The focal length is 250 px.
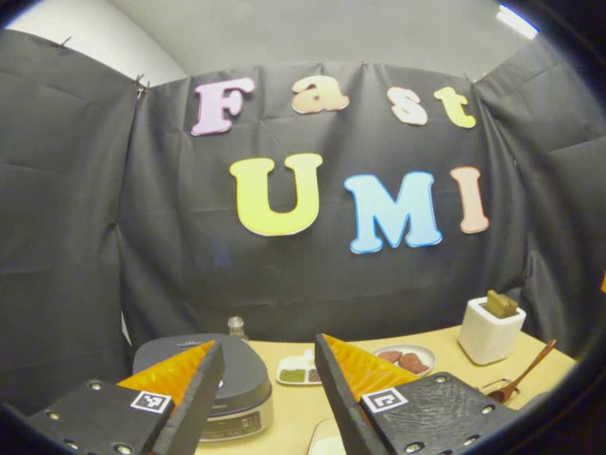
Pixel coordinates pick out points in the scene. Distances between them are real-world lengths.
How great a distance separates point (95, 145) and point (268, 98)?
85.4 cm

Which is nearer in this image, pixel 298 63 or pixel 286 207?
pixel 286 207

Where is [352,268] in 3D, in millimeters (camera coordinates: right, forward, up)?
(184, 872, -171)

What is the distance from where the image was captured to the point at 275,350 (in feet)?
2.201

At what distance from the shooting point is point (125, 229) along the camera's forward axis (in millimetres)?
872

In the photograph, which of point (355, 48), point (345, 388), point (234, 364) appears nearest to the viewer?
point (345, 388)

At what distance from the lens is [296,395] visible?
0.439 metres

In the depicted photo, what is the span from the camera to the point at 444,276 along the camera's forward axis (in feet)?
2.808

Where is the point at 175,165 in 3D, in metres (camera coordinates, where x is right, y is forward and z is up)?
(-0.555, 0.920, 0.312)

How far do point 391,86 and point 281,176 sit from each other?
806mm

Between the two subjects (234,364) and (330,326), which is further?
(330,326)

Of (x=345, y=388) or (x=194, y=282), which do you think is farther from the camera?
(x=194, y=282)

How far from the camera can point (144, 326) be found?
0.825 meters

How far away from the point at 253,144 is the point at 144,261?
2.400ft

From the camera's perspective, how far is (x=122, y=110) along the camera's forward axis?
2.853ft

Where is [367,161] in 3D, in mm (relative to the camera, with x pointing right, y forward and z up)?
(265, 917, 295)

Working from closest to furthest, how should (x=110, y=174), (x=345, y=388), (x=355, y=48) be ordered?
1. (x=345, y=388)
2. (x=110, y=174)
3. (x=355, y=48)

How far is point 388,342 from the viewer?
69.4 centimetres

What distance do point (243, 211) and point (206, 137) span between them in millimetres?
444

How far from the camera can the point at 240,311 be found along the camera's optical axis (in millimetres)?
850

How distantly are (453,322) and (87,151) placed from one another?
1.797m

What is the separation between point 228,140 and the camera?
942 millimetres

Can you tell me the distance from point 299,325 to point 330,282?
223 millimetres
